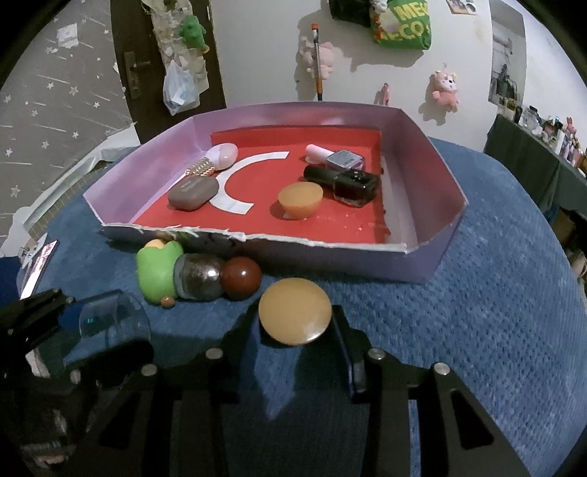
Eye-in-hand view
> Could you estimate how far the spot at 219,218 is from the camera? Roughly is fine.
0.20 m.
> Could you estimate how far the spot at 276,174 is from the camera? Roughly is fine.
0.25 m.
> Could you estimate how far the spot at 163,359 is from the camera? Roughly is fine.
0.12 m.
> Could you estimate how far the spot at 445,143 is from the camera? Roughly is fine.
0.32 m.
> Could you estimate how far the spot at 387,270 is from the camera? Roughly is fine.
0.13 m.
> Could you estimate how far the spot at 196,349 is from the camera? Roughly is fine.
0.12 m.
